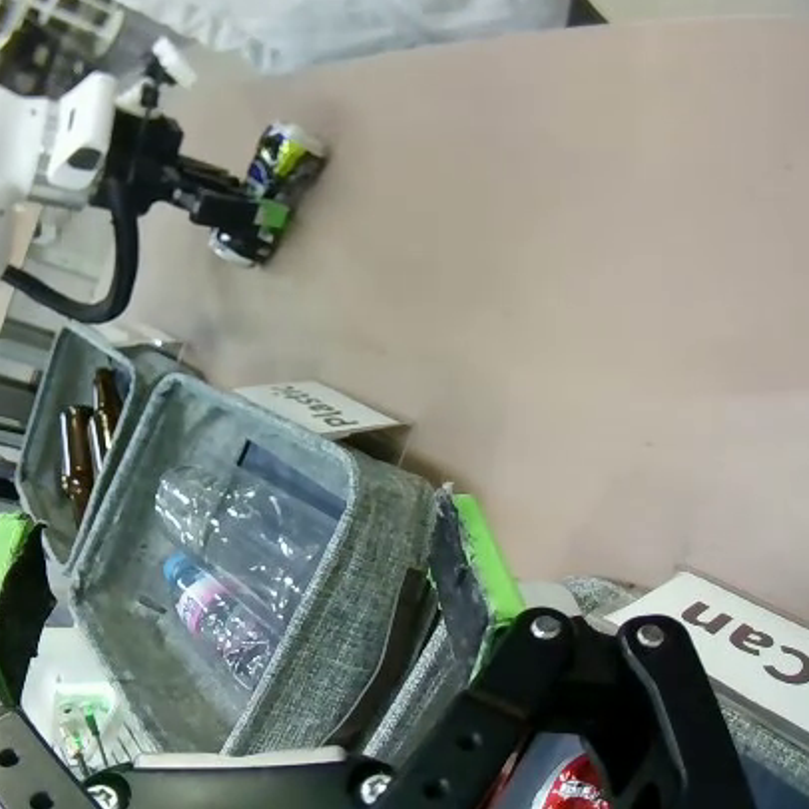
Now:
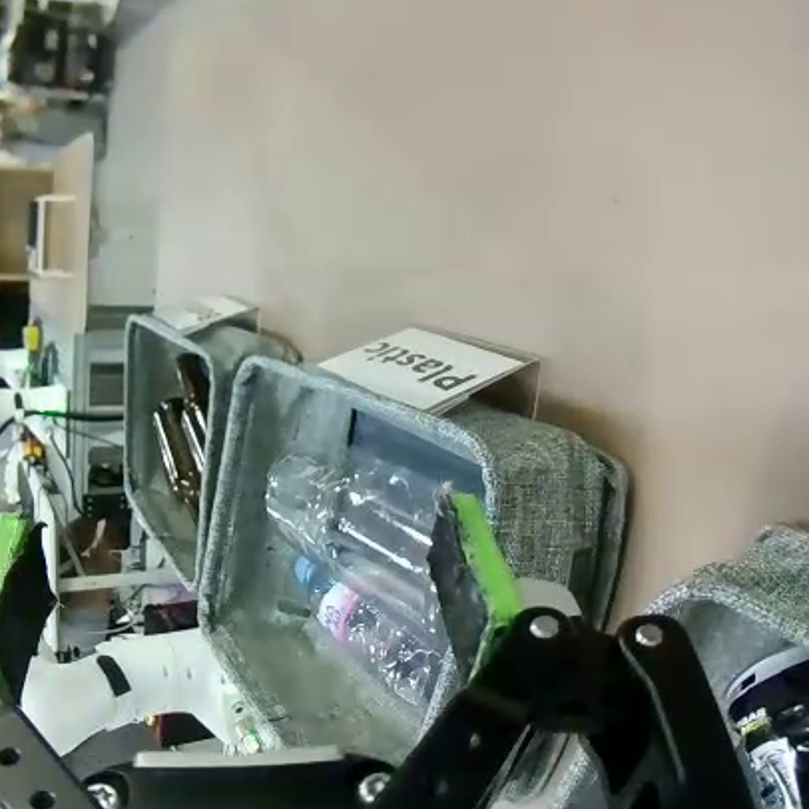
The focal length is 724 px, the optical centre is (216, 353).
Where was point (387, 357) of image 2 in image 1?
[290, 396]
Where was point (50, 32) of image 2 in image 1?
[42, 47]
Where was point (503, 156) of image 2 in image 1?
[424, 259]
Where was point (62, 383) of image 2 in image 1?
out of view
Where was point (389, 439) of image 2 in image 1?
[273, 470]
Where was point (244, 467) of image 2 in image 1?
[141, 467]
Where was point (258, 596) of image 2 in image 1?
[123, 586]
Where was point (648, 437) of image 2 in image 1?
[487, 496]
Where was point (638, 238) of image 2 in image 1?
[513, 342]
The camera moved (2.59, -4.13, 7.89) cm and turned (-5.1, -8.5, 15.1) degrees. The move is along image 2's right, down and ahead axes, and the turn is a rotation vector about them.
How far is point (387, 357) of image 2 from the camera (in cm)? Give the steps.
Match in image 1: (290, 396)
Lens distortion: small
With the camera's turn undone = (290, 396) rotated by (5.1, 8.5, -15.1) degrees = (400, 297)
Disparity in y = 297 - 357 = -60 px
Pixels from centre = 297 - 353 = -56 px
Depth = (focal length * move down - pixels from centre * move ahead) / disparity = (724 * (-4.13) - (-56) * 7.89) / (-60) = (-2990.12 - (-441.84)) / (-60) = -2548.28 / (-60) = 42.5 cm
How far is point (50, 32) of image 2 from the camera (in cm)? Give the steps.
Match in image 1: (42, 47)
Lens distortion: too large to triangulate
Depth ≈ 457.1 cm
